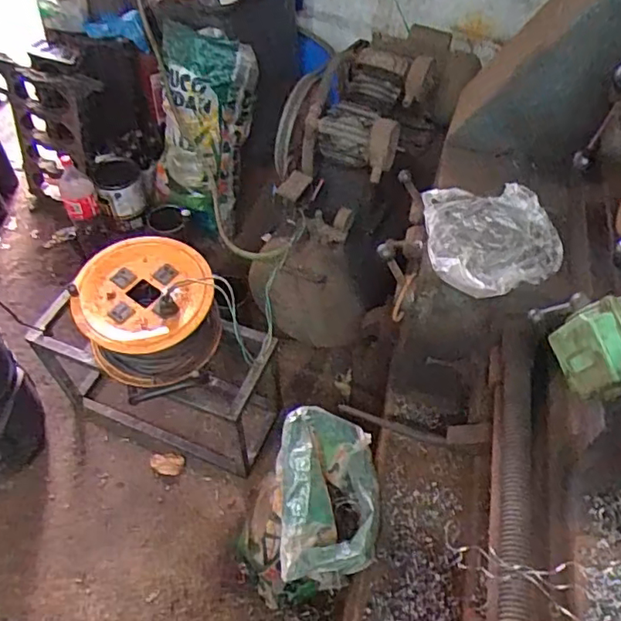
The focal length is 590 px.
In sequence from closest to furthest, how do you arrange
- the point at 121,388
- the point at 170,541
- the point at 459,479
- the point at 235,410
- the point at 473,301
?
the point at 473,301 < the point at 459,479 < the point at 235,410 < the point at 170,541 < the point at 121,388

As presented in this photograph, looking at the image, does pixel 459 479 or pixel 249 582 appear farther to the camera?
pixel 249 582

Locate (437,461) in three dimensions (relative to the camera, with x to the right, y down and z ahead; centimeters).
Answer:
(24.4, 29.0, 114.2)

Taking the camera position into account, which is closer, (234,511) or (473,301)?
(473,301)

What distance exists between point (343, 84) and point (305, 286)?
48.3cm

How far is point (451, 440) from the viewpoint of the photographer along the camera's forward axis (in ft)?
3.227

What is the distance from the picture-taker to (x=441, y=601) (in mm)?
984

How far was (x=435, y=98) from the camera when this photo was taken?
4.782 ft

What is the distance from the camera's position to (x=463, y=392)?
1.108 meters

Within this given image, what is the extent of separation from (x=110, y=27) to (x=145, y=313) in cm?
98.0

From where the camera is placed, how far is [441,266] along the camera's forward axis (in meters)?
0.877

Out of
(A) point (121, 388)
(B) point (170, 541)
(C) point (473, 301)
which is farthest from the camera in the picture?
(A) point (121, 388)

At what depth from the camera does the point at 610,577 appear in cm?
70.4

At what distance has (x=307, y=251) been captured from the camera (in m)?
1.348

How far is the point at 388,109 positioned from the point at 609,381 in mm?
960

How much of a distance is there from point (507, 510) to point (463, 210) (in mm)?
460

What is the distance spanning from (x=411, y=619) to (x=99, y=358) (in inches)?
31.24

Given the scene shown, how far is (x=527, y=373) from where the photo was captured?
35.33 inches

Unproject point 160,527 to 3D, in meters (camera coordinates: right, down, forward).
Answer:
(-0.354, 0.511, 1.401)

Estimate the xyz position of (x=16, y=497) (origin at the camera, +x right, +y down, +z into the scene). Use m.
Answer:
(-0.711, 0.451, 1.437)

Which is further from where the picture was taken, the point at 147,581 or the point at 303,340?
the point at 303,340

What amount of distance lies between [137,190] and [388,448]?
44.71 inches

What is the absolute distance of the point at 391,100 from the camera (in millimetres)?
1349
